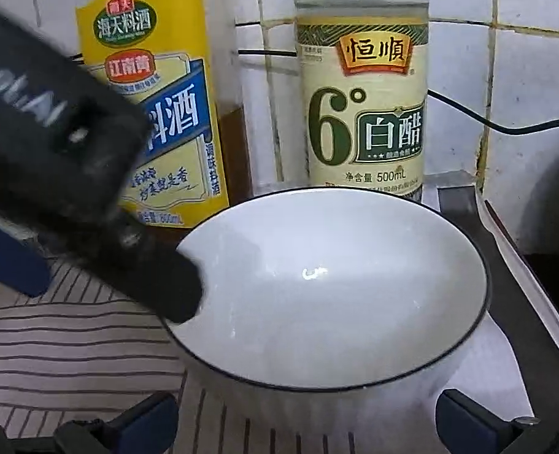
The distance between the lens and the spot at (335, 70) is 0.19 m.
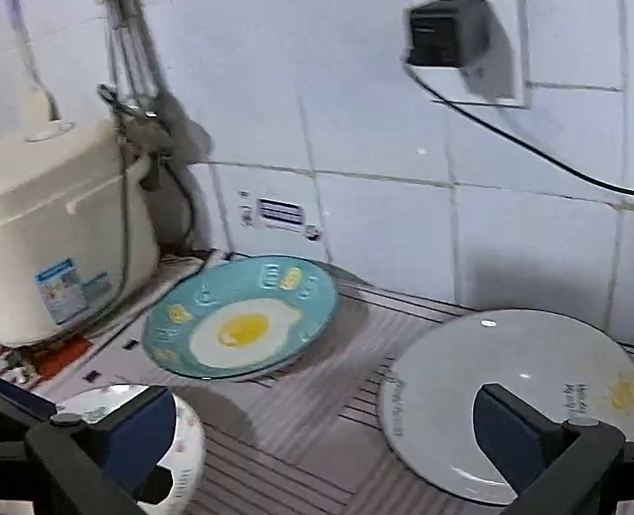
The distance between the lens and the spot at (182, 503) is 0.37 m.
